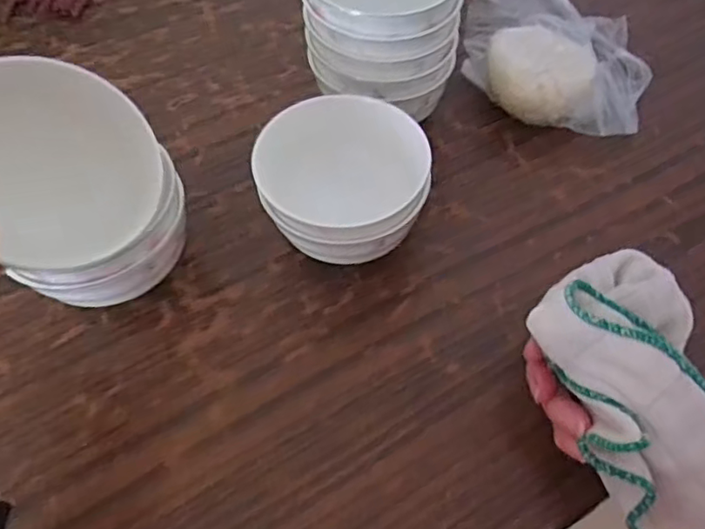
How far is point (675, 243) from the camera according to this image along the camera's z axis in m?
0.426

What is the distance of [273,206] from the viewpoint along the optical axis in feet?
1.214

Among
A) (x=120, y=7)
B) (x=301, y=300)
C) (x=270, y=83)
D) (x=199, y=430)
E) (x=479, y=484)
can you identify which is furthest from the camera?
(x=120, y=7)

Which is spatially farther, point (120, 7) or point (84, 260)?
point (120, 7)

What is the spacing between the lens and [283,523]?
342mm

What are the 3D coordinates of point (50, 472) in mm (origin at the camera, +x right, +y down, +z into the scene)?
(-160, 112, 359)

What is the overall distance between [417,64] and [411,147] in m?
0.069

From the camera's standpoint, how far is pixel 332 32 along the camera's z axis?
16.04 inches

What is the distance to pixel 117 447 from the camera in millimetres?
368

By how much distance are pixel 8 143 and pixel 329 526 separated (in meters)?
0.254

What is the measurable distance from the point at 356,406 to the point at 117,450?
0.439ft

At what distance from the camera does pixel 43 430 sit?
0.372 metres

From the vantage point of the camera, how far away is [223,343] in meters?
0.401

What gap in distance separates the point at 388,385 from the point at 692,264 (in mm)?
235

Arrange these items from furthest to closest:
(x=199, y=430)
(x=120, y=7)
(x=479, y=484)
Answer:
(x=120, y=7) > (x=199, y=430) > (x=479, y=484)

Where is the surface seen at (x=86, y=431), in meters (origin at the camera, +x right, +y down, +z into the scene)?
(-0.147, 0.094, 0.372)

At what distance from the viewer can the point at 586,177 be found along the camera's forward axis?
461mm

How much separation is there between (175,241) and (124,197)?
0.042 m

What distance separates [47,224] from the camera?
0.343 meters

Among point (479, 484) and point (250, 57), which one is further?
point (250, 57)

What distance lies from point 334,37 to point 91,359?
0.820 ft

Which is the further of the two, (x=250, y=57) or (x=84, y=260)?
(x=250, y=57)

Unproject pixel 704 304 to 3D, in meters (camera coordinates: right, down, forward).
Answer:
(0.243, 0.027, 0.404)
